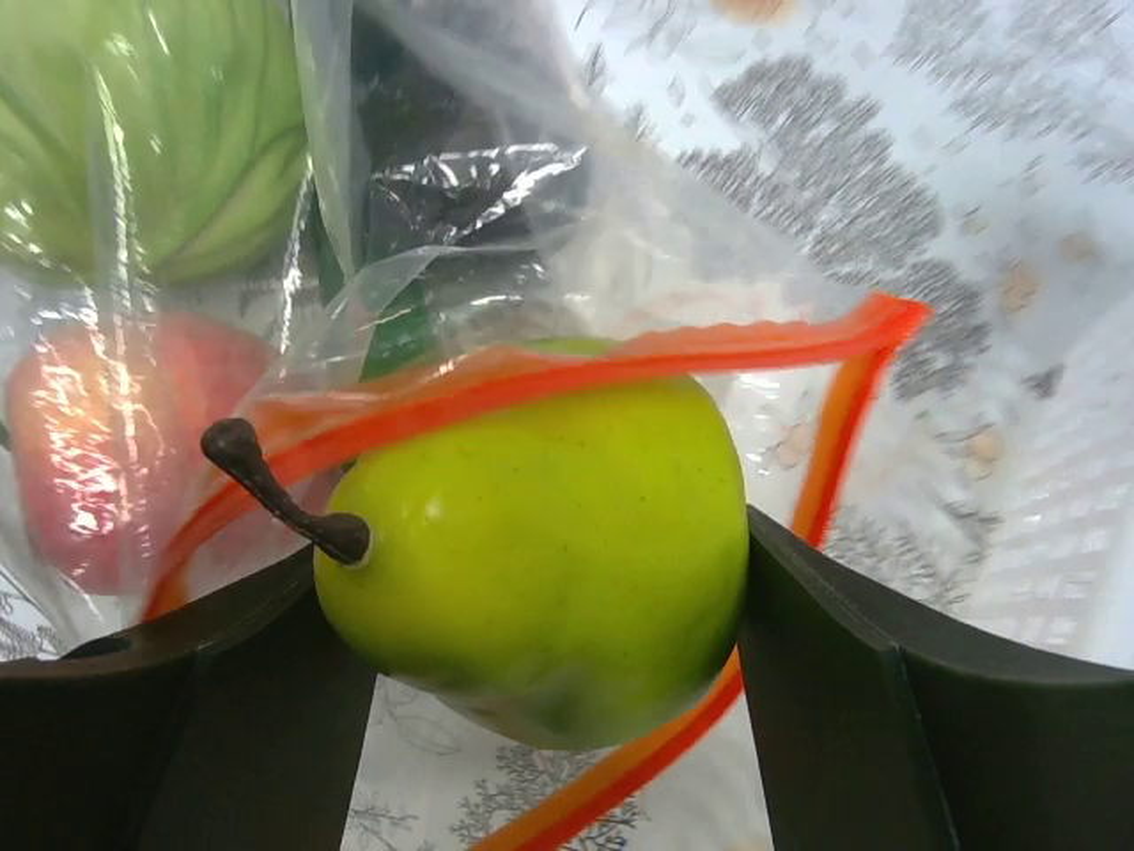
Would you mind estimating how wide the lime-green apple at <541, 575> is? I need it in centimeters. 6.4 centimeters
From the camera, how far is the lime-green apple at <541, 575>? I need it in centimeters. 9.2 centimeters
